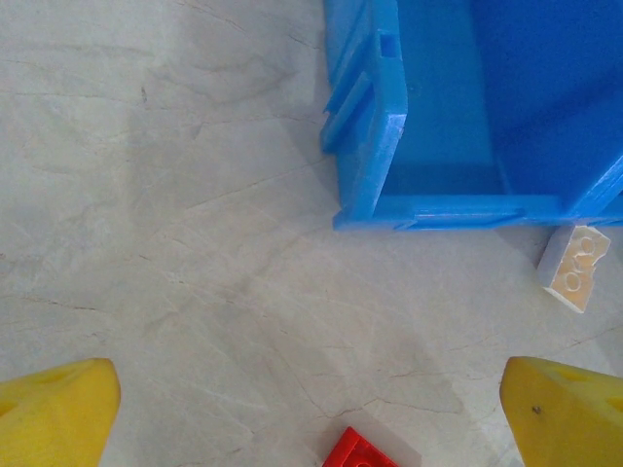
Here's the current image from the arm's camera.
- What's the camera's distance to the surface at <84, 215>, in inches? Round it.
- 9 in
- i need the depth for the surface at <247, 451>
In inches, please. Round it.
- 9 in
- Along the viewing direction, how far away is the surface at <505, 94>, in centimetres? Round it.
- 30 cm
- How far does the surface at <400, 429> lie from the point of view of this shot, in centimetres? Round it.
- 25 cm
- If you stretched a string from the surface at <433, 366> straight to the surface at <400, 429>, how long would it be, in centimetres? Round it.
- 5 cm
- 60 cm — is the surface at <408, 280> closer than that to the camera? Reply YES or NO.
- YES
